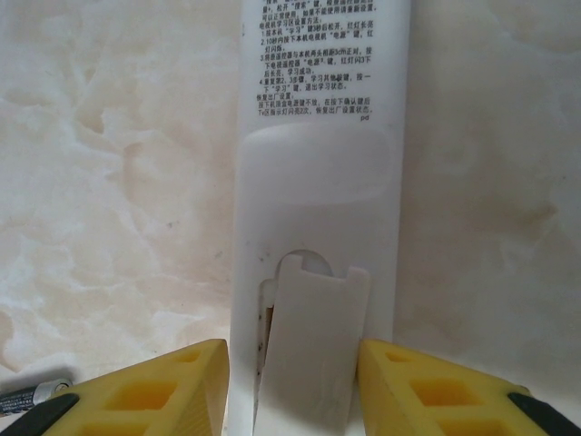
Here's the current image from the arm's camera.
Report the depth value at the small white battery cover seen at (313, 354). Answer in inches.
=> 3.8 inches
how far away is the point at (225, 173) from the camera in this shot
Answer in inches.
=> 4.9 inches
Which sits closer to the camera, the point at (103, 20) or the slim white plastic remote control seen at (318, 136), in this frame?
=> The slim white plastic remote control seen at (318, 136)
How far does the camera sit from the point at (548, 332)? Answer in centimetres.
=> 10.1 centimetres
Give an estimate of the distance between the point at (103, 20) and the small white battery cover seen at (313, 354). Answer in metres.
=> 0.141 metres
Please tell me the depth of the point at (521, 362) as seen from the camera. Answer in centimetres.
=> 10.3 centimetres
